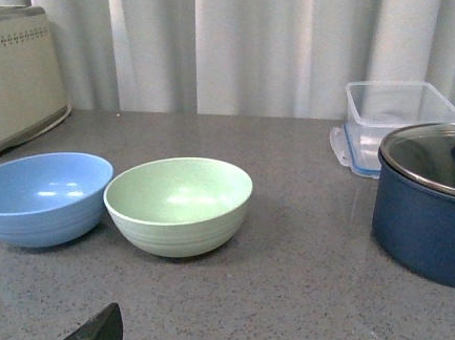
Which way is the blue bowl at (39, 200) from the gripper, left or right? Left.
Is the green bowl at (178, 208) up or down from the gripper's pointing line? Down.
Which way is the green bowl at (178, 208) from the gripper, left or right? Left.
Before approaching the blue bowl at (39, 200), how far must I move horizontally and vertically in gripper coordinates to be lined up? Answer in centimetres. 23.3 centimetres left / 13.2 centimetres down.
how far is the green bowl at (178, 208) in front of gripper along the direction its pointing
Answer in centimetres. 30.5 centimetres.
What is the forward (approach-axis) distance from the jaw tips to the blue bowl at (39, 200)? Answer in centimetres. 31.4 centimetres.
